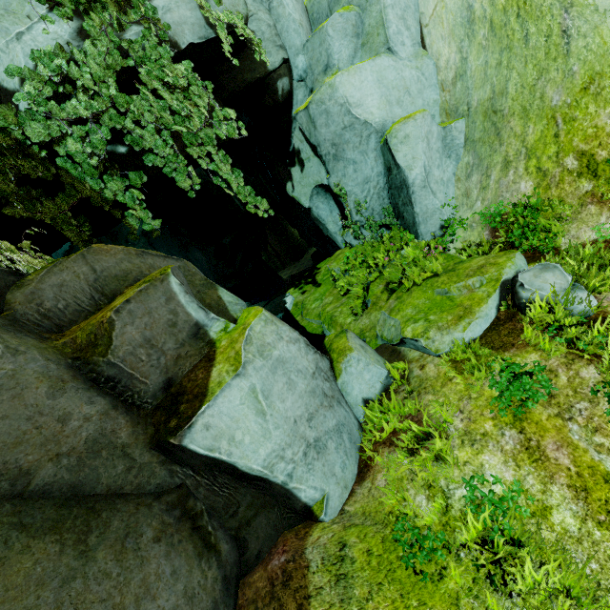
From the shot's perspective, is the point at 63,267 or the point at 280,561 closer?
the point at 280,561

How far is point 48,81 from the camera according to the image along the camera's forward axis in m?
4.18

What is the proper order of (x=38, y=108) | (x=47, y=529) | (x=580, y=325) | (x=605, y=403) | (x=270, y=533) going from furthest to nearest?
(x=38, y=108) > (x=580, y=325) > (x=605, y=403) > (x=270, y=533) > (x=47, y=529)

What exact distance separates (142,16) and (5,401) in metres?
5.55

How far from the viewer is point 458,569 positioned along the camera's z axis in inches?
110

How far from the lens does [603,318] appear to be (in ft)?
12.9

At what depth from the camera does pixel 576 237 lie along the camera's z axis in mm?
5559

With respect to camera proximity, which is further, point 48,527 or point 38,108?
point 38,108

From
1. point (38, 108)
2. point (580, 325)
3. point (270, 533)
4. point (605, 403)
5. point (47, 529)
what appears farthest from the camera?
point (38, 108)

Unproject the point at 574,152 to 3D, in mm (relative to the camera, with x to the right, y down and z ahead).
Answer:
(5011, -2829, 5676)

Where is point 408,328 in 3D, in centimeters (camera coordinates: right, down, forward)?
(178, 40, 526)

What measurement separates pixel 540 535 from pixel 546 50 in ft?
25.7

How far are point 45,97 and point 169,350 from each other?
4.06m

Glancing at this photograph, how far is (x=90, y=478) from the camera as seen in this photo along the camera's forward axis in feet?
8.40

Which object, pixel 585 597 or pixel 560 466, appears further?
pixel 560 466

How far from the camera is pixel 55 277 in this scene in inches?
148

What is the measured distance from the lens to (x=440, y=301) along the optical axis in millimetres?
5461

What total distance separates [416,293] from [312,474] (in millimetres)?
3932

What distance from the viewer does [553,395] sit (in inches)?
140

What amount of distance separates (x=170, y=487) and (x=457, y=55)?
9.50m

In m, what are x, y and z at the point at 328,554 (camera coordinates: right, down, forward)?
(0.22, 2.38, 2.91)

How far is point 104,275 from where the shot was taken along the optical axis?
4.11m

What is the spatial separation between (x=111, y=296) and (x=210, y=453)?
2.55 metres
